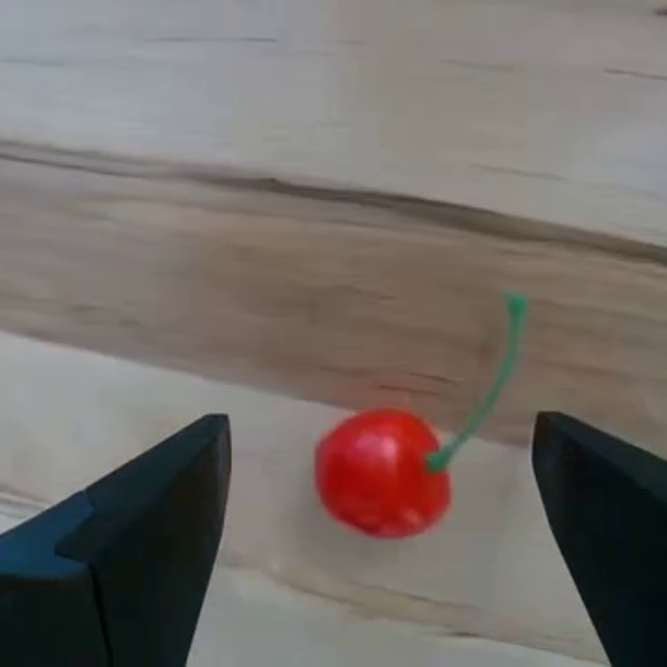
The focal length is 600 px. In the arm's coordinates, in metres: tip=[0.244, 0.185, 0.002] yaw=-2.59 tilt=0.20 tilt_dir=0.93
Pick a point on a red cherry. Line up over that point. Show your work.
Red cherry: at (384, 497)
Spot straight below the gripper: (392, 424)
Gap right in the image ~ -0.001 m
Gap up in the image ~ -0.013 m
Image right, in the arm's axes = (cos(yaw), sin(yaw)) = (cos(-2.59), sin(-2.59)) = (-0.852, -0.524)
Image up, in the arm's axes = (-sin(yaw), cos(yaw)) = (0.524, -0.852)
Move = gap right * image right + gap up * image up = -0.001 * (-0.852, -0.524) + (-0.013) * (0.524, -0.852) = (-0.006, 0.012) m
Target = tip + move = (0.244, 0.185) + (-0.006, 0.012) = (0.238, 0.197) m
Distance to move = sqrt((-0.006)**2 + 0.012**2) = 0.013 m
Lined up to begin with (within 0.02 m)? 0.013 < 0.02, so yes
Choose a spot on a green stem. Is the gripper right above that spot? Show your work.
Green stem: at (515, 304)
Spot straight below the gripper: (392, 424)
Gap right in the image ~ 0.019 m
Gap up in the image ~ 0.023 m
Image right, in the arm's axes = (cos(yaw), sin(yaw)) = (cos(-2.59), sin(-2.59)) = (-0.852, -0.524)
Image up, in the arm's axes = (-sin(yaw), cos(yaw)) = (0.524, -0.852)
Move = gap right * image right + gap up * image up = 0.019 * (-0.852, -0.524) + 0.023 * (0.524, -0.852) = (-0.004, -0.030) m
Target = tip + move = (0.244, 0.185) + (-0.004, -0.030) = (0.240, 0.155) m
Distance to move = sqrt((-0.004)**2 + (-0.030)**2) = 0.030 m
Lined up (within 0.02 m)? 0.030 >= 0.02, so no
